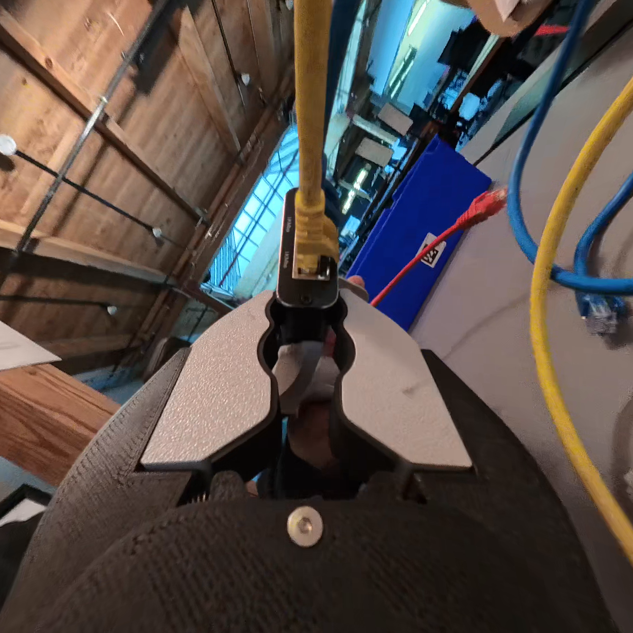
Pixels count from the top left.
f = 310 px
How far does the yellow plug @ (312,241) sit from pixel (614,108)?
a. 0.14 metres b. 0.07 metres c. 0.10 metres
c
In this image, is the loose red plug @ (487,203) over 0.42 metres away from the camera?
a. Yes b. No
b
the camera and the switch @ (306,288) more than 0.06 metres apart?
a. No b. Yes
b
